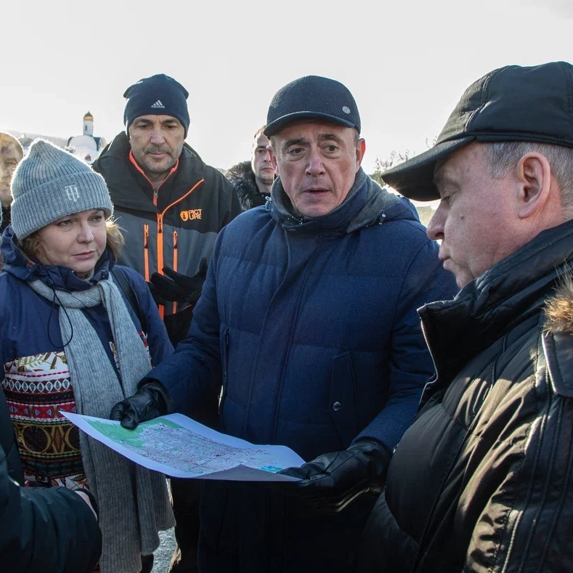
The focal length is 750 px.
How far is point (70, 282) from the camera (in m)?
1.386
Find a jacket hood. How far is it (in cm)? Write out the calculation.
Pixel: (348, 211)
Edge pixels: (266, 208), (408, 205)
Size in the image = √((408 − 266)² + (208 − 205)²) = 142 px
Real size ≈ 24.2 cm
Depth = focal length × real size ÷ size in the image = 750 × 24.2 ÷ 142 = 127.8 cm
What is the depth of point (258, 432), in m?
1.247
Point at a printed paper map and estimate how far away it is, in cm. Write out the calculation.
Pixel: (190, 449)
Edge pixels: (62, 412), (304, 462)
Size in the image = √((304 − 62)² + (462 − 412)²) = 247 px
Real size ≈ 36.3 cm
Depth = focal length × real size ÷ size in the image = 750 × 36.3 ÷ 247 = 110.2 cm
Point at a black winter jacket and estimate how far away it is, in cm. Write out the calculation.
Pixel: (166, 209)
Edge pixels: (99, 155), (213, 247)
Size in the image = √((213 − 99)² + (247 − 155)²) = 146 px
Real size ≈ 40.4 cm
Depth = focal length × real size ÷ size in the image = 750 × 40.4 ÷ 146 = 207.5 cm
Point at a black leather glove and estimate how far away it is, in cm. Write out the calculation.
Pixel: (341, 476)
Edge pixels: (286, 492), (391, 457)
Size in the image = √((391 − 286)² + (492 − 457)²) = 111 px
Real size ≈ 15.5 cm
Depth = focal length × real size ÷ size in the image = 750 × 15.5 ÷ 111 = 104.7 cm
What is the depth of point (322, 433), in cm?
120.2
